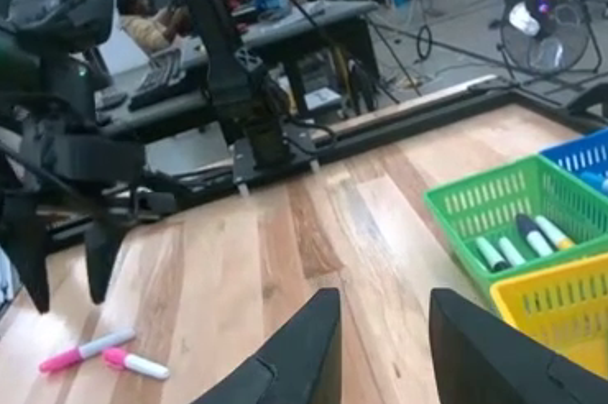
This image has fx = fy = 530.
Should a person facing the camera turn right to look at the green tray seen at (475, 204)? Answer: No.
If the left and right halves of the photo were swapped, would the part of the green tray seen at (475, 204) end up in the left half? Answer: Yes.
